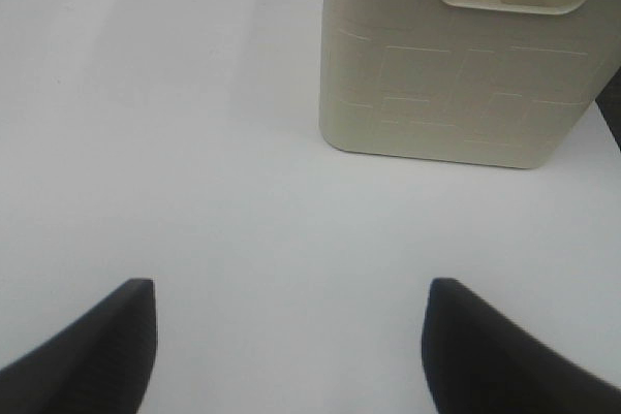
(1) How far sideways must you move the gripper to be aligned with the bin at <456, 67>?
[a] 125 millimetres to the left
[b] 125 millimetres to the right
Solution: b
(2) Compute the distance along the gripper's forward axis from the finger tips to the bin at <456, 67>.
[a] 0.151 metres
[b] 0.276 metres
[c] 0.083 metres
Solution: b
